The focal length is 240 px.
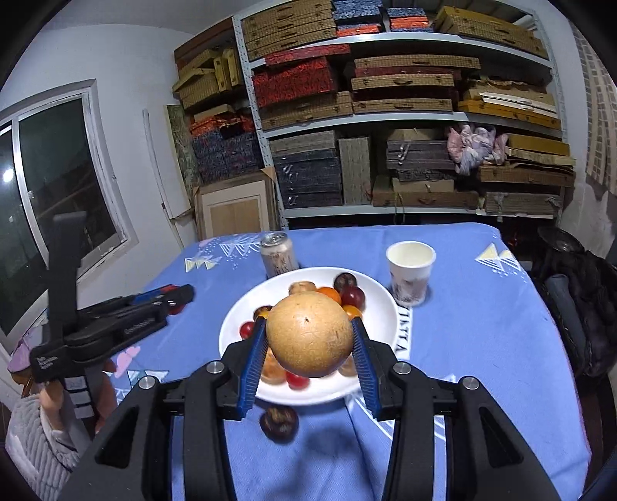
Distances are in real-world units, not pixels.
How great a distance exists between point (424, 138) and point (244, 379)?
137.3cm

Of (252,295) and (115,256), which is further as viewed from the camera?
(115,256)

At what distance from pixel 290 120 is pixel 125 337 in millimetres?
1319

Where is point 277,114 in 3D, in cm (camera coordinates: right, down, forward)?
(-18.4, -82.9, 113.1)

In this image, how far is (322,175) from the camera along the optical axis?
130.1 cm

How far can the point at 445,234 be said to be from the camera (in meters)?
0.490

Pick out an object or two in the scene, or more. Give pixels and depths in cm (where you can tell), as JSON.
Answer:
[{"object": "dark chair", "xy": [579, 308]}, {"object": "dark brown fruit", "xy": [278, 423], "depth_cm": 20.9}, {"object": "large tan round fruit", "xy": [309, 334], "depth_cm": 10.1}]

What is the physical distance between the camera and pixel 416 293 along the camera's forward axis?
1.081 ft

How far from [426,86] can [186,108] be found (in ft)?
5.086

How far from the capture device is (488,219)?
102.9 centimetres

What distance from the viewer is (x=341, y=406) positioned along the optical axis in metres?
0.234

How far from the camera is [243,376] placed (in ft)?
0.244

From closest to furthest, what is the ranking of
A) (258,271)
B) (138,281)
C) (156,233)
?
(258,271)
(138,281)
(156,233)

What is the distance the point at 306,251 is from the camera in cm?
53.6

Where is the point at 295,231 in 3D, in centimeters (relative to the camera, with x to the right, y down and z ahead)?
(-4.1, -8.6, 64.0)

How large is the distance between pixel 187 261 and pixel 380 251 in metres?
0.526

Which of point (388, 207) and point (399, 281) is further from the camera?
point (388, 207)

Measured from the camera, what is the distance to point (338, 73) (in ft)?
3.349
